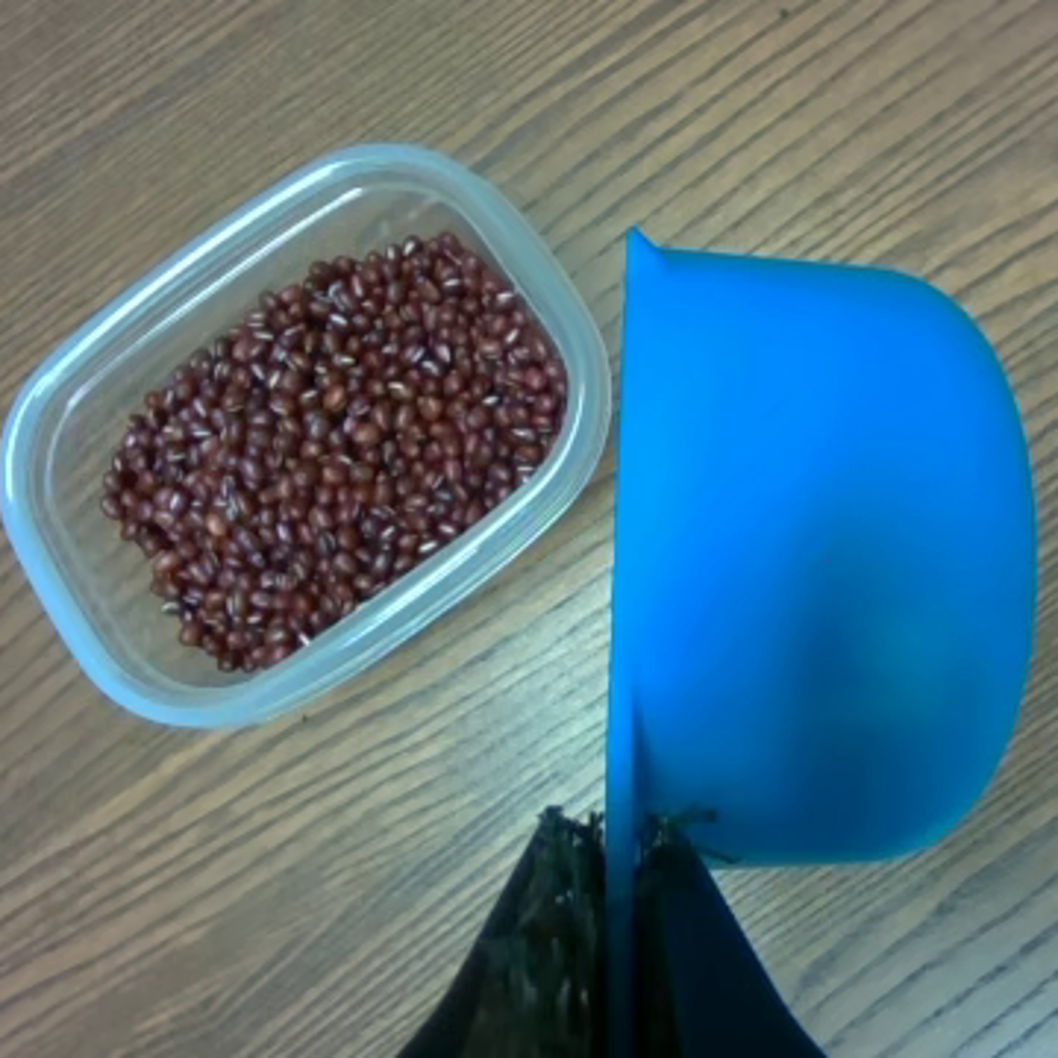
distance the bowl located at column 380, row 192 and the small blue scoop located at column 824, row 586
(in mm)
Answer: 213
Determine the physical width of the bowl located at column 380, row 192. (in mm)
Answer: 161
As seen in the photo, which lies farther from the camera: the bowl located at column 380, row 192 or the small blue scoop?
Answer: bowl
